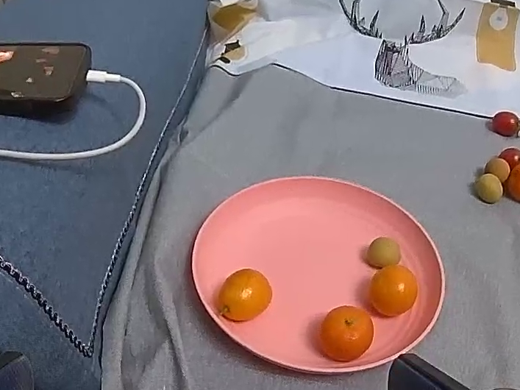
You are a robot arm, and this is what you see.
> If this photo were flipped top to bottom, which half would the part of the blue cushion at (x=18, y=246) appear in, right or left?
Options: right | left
left
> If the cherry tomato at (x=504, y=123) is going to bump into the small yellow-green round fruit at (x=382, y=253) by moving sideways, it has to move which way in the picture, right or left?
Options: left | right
left
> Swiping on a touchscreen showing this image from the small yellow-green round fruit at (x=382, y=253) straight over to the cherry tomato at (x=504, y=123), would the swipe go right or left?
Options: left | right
right
